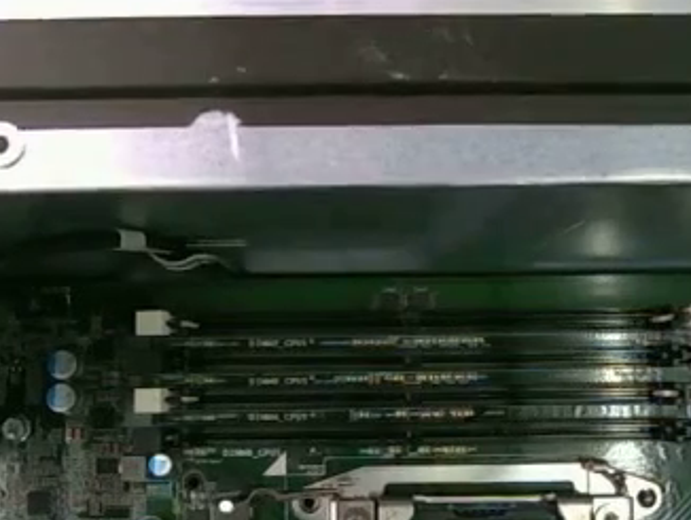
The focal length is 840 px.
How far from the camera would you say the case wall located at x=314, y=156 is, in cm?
9.2
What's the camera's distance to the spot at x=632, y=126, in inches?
3.7
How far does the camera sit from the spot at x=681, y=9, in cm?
28.8
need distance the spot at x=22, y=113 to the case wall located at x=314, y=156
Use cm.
3.2
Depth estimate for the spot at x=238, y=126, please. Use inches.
3.6
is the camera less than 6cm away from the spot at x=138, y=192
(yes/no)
no
